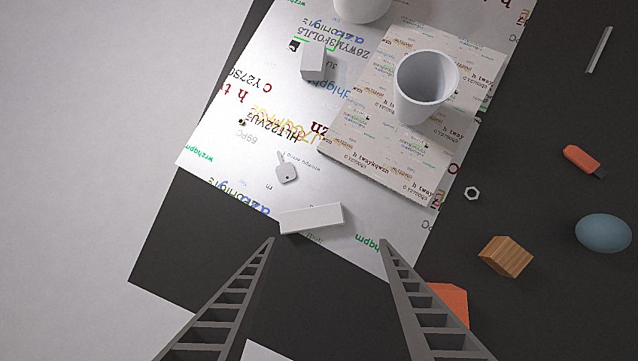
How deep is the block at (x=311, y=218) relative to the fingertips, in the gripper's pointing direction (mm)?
approx. 157 mm
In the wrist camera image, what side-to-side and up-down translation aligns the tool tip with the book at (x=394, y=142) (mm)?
right by 88 mm, up by 26 mm
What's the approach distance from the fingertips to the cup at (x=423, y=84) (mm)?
approx. 215 mm
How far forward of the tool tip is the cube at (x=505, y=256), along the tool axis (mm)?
approx. 109 mm
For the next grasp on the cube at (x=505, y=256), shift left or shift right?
right
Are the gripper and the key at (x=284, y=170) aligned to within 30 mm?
no
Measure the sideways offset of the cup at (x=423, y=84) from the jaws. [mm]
right by 119 mm
